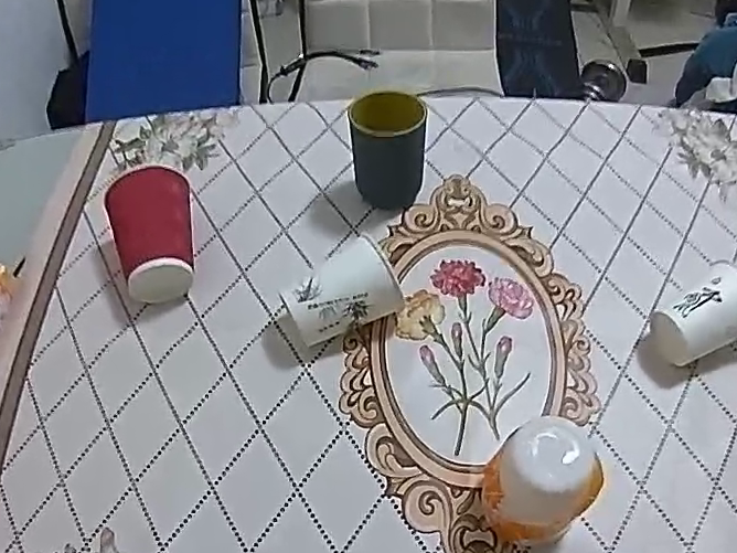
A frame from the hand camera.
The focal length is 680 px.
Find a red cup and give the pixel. x=151, y=234
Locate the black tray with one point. no black tray in view
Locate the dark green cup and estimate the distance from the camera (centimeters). x=387, y=147, 58.7 cm
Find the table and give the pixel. x=265, y=467
